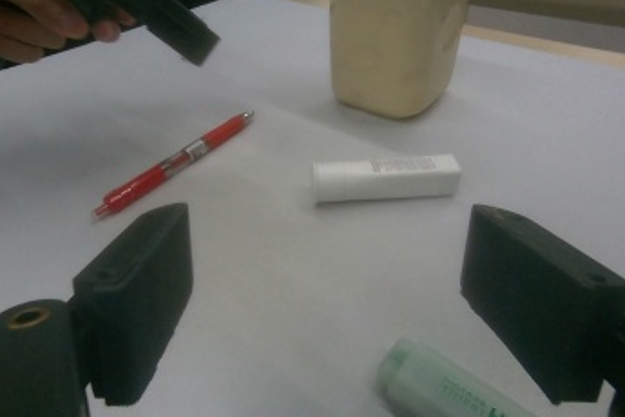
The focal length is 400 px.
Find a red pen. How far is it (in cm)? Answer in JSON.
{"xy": [149, 180], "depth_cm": 26.6}
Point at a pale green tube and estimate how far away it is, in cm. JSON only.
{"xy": [428, 387], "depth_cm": 14.7}
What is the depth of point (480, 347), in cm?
17.3
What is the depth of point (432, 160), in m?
0.24
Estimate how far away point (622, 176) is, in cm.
25.0
